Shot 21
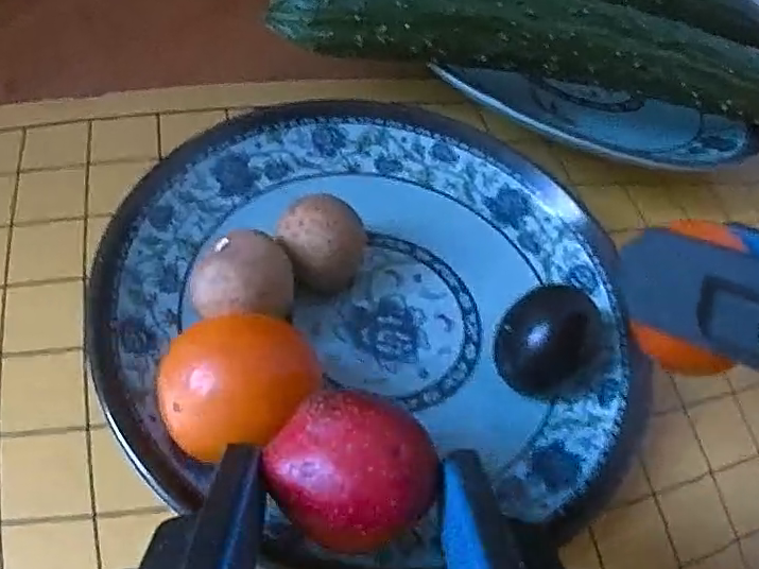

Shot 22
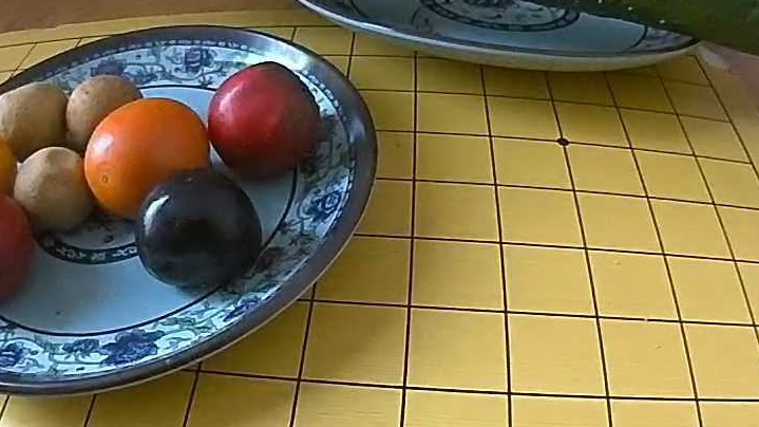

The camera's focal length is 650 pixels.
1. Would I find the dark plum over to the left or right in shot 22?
left
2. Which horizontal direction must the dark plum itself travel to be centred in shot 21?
left
